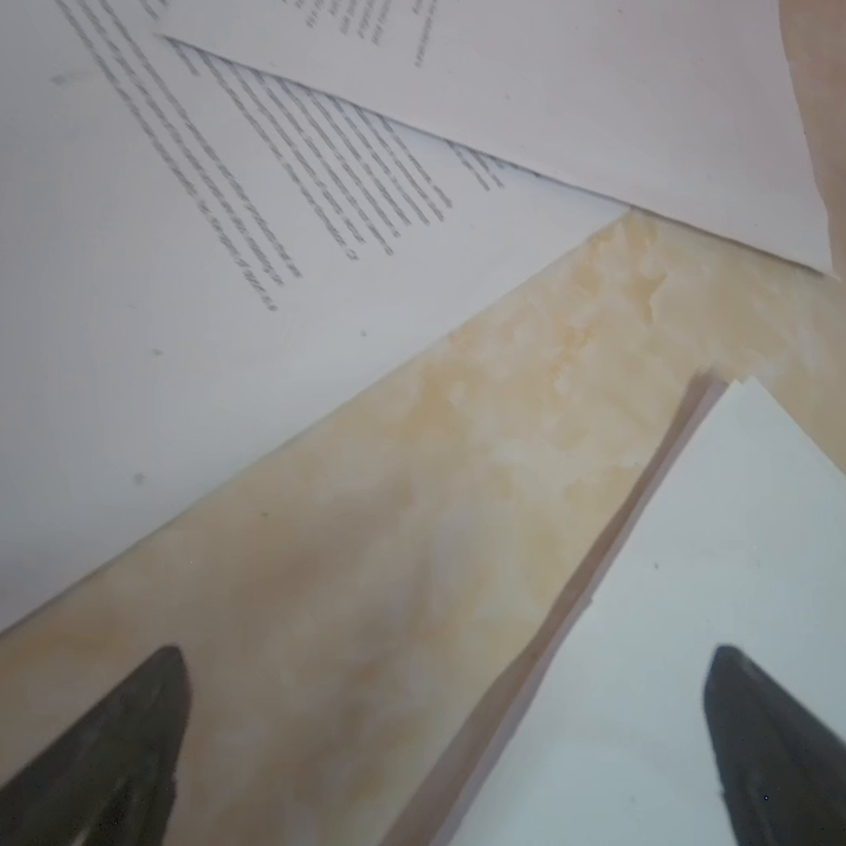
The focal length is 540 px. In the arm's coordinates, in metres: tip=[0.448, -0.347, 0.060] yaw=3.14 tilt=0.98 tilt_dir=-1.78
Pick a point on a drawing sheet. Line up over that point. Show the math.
Drawing sheet: pixel (760, 561)
Where the gripper would land: (389, 679)
Error right in the image ≈ 0.118 m
Error up in the image ≈ 0.029 m
Image right, in the arm's axes = (cos(yaw), sin(yaw)) = (cos(3.14), sin(3.14)) = (-1.000, 0.002)
Image up, in the arm's axes = (-sin(yaw), cos(yaw)) = (-0.002, -1.000)
Move = error right × image right + error up × image up = 0.118 × (-1.000, 0.002) + 0.029 × (-0.002, -1.000) = (-0.118, -0.029) m
New position = tip + move = (0.448, -0.347) + (-0.118, -0.029) = (0.330, -0.376) m
Length of the move = √((-0.118)² + (-0.029)²) = 0.122 m
Already lined up (within 0.02 m)? 0.122 ≥ 0.02, so no
